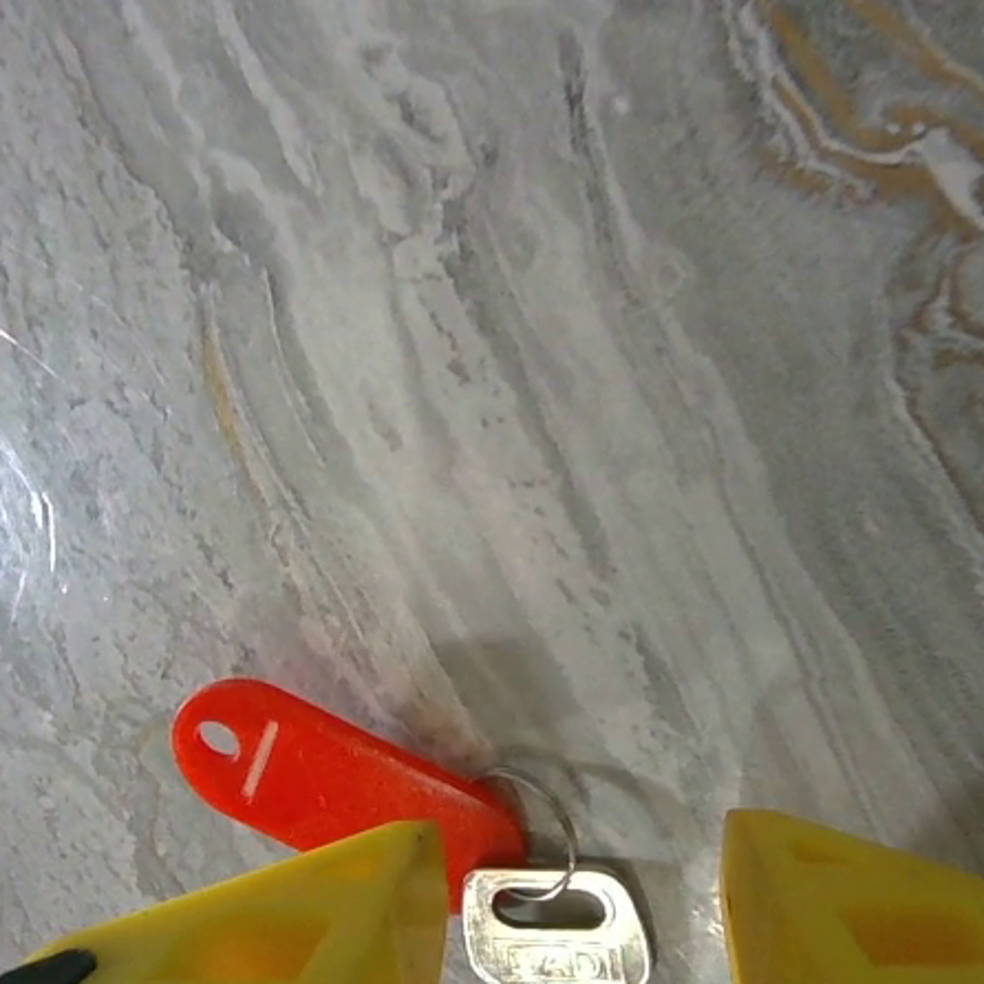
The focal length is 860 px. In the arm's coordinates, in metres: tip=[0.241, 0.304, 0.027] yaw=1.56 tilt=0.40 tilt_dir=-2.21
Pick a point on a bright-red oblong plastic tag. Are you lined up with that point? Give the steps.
Bright-red oblong plastic tag: pixel (340, 782)
Spot straight below the gripper: (615, 802)
Gap right in the image ≈ -0.035 m
Gap up in the image ≈ 0.001 m
Image right, in the arm's axes = (cos(yaw), sin(yaw)) = (cos(1.56), sin(1.56)) = (0.011, 1.000)
Image up, in the arm's axes = (-sin(yaw), cos(yaw)) = (-1.000, 0.011)
Move = gap right × image right + gap up × image up = -0.035 × (0.011, 1.000) + 0.001 × (-1.000, 0.011) = (-0.001, -0.035) m
Target = tip + move = (0.241, 0.304) + (-0.001, -0.035) = (0.240, 0.269) m
Distance to move = √((-0.001)² + (-0.035)²) = 0.035 m
Lined up (within 0.02 m)? 0.035 ≥ 0.02, so no
